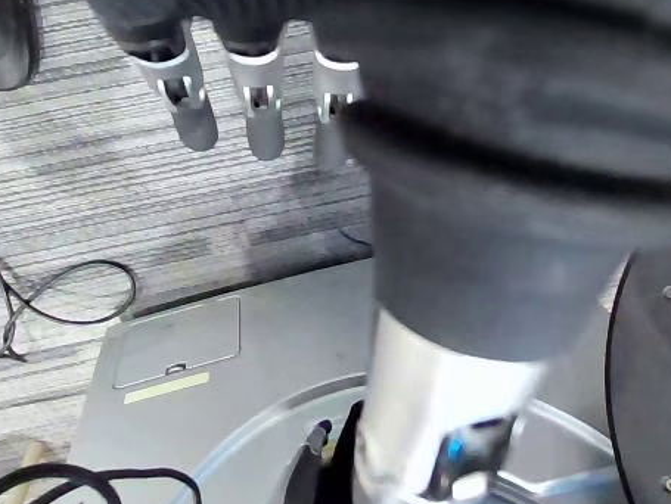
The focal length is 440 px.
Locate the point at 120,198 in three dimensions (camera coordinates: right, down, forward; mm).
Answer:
(-240, -60, 484)

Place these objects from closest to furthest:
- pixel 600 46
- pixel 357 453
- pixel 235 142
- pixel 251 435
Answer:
pixel 600 46
pixel 357 453
pixel 251 435
pixel 235 142

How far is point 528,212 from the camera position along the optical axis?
0.170 feet

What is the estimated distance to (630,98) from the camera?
48 millimetres

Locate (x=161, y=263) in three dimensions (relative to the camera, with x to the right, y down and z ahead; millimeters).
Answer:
(-215, 13, 541)

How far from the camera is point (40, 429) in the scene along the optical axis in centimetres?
70.4

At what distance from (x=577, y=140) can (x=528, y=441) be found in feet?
1.21

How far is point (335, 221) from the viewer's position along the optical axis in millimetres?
542

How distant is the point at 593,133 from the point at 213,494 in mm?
393

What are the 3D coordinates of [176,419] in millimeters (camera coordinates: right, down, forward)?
(-149, 155, 418)

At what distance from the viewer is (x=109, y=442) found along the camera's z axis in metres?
0.41

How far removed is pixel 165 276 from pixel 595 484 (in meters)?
0.48

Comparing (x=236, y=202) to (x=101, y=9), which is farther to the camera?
(x=236, y=202)

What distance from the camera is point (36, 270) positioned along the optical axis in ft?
1.73

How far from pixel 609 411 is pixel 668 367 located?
0.165ft

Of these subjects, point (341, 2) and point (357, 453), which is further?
point (357, 453)

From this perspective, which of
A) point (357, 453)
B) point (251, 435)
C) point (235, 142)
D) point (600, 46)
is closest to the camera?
point (600, 46)

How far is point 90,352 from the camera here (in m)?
0.62

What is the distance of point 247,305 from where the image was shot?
516 mm

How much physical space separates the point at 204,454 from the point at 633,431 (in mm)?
323

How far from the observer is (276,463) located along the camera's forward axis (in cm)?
36.8

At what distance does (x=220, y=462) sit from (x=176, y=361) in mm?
133

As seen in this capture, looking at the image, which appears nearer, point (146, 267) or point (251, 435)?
point (251, 435)
